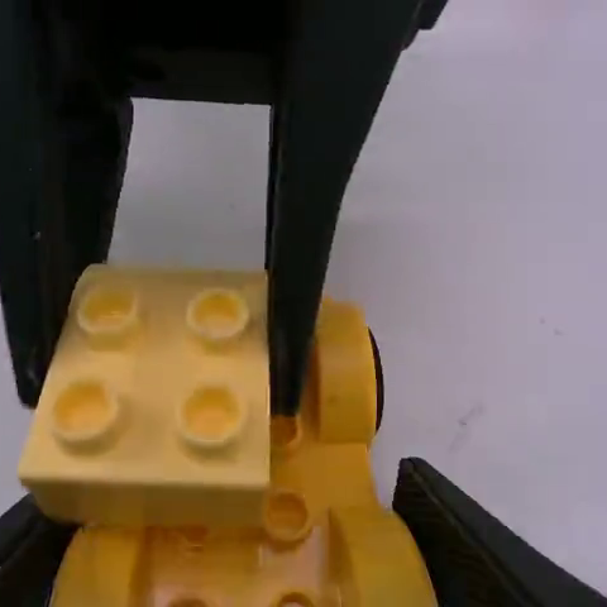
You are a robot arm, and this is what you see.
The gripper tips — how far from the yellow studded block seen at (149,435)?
I'd put it at 0.035 m.
